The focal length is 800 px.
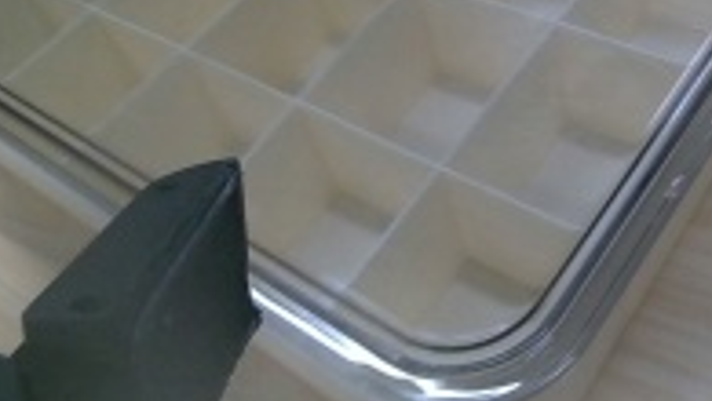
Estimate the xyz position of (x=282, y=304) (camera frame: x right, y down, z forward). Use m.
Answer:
(-0.015, 0.022, 0.177)

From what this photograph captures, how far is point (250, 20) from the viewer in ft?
0.977

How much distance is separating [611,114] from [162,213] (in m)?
0.199

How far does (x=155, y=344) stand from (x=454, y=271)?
18.3cm

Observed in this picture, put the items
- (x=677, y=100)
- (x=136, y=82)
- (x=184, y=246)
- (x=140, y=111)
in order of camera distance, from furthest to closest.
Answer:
(x=136, y=82)
(x=140, y=111)
(x=677, y=100)
(x=184, y=246)

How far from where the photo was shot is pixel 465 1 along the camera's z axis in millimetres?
259

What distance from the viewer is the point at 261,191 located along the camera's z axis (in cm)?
25.3

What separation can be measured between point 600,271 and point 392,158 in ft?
0.298

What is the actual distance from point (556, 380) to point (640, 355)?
8.7 centimetres

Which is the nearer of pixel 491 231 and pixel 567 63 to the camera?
pixel 491 231

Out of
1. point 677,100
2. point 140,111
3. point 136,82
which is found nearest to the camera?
point 677,100

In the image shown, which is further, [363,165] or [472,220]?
[363,165]

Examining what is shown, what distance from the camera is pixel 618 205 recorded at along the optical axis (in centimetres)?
16.3

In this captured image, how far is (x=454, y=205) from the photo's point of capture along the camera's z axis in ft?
0.748

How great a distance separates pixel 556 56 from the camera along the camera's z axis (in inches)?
9.71

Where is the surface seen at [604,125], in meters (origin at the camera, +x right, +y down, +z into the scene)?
(0.084, -0.025, 0.261)

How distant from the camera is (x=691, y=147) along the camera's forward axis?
0.167 meters

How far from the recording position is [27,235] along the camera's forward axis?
0.324 meters

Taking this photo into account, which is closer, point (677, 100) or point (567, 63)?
point (677, 100)

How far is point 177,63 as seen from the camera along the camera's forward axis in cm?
28.3

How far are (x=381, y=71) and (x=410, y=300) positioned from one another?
0.085 m

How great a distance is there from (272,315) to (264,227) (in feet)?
0.281

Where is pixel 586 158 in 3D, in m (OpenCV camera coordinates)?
(0.078, -0.014, 0.263)
